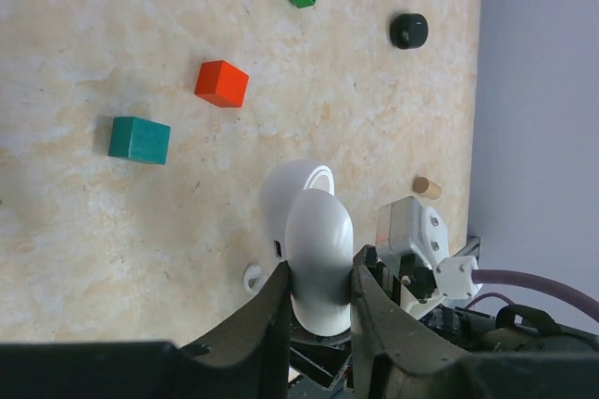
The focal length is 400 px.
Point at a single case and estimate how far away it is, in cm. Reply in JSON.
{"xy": [313, 231], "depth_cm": 12.7}
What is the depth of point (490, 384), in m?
0.038
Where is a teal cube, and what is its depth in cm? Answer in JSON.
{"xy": [139, 140], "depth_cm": 24.0}
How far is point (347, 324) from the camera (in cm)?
14.9
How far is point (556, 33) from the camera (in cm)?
64.8
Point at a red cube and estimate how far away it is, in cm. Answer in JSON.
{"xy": [221, 83], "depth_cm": 27.8}
